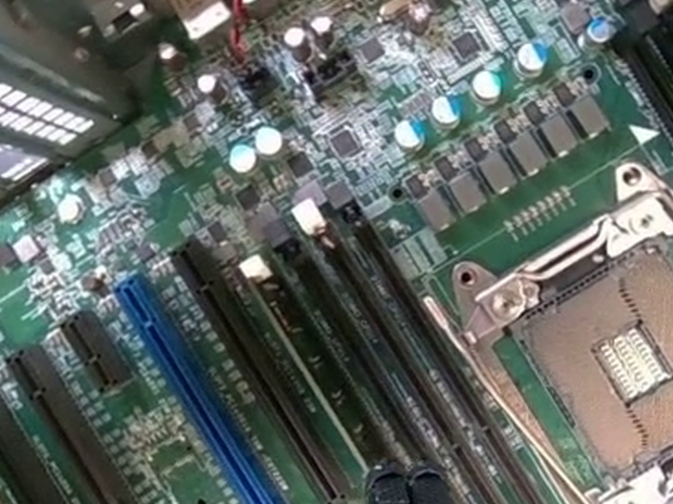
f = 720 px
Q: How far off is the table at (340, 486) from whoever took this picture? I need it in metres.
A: No table in this image.
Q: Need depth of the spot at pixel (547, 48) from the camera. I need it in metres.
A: 0.216
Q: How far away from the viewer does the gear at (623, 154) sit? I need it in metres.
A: Not in this picture.
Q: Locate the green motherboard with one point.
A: (373, 189)
